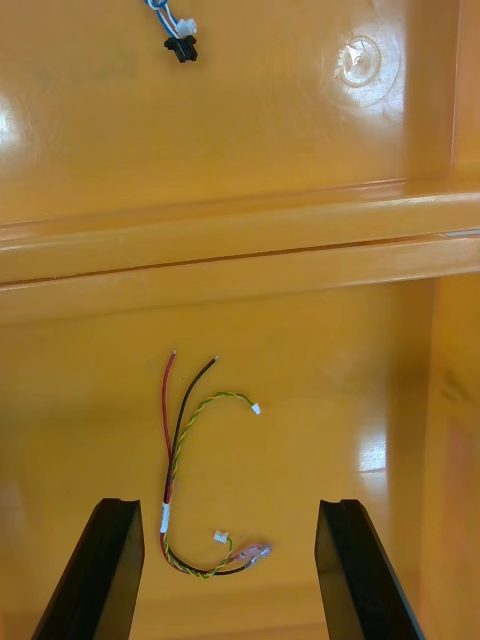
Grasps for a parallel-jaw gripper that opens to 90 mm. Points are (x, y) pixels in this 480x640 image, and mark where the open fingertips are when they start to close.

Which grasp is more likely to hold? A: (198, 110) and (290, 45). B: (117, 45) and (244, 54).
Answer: B

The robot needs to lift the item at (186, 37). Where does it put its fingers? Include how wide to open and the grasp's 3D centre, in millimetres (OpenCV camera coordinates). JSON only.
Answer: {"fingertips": [[141, 52], [221, 32]], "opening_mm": 38, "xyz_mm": [-23, -126, 178]}

